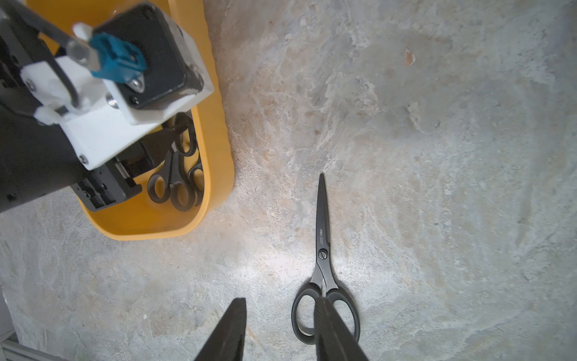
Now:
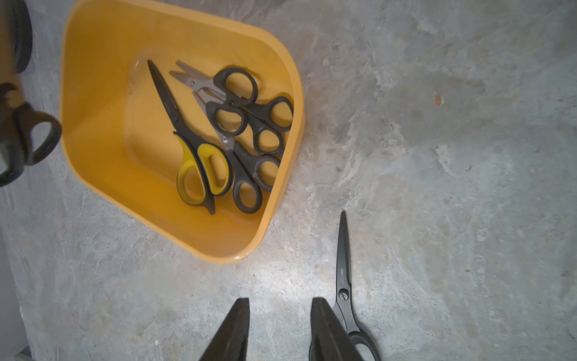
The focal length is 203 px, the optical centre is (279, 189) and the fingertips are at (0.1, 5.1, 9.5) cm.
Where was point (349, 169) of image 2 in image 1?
[327, 131]
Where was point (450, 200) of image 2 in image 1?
[420, 157]
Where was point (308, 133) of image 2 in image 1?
[287, 97]
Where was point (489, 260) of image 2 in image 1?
[455, 212]
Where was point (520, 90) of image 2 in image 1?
[484, 46]
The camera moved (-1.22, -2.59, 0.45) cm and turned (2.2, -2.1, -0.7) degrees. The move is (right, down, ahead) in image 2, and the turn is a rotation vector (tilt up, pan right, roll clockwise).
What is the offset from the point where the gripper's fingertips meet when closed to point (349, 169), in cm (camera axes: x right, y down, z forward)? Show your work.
Same point in image 1: (327, 131)
Lens distortion: small, but non-square pixels can throw off triangulation
Depth by eye ≈ 18.7 cm
Right of the camera = (x - centre x) · depth / focal length = (349 - 279) · 18.7 / 203 = 6.4 cm
Down from the camera = (y - centre y) · depth / focal length = (169 - 189) · 18.7 / 203 = -1.8 cm
From the fingertips = (right, down, depth) - fingertips = (6.4, -1.8, 18.7) - (0.1, 5.1, 9.5) = (6.3, -6.9, 9.2) cm
If I closed now, would that point be between the fingertips? no
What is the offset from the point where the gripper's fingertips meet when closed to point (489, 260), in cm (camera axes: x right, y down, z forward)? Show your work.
Same point in image 1: (455, 212)
Lens distortion: small, but non-square pixels can throw off triangulation
Depth by eye ≈ 16.1 cm
Right of the camera ≈ 16.8 cm
Down from the camera ≈ 5.2 cm
From the fingertips = (right, down, depth) - fingertips = (16.8, 5.2, 16.1) - (0.1, 5.1, 9.5) = (16.7, 0.1, 6.6) cm
If I closed now, would that point be between the fingertips? no
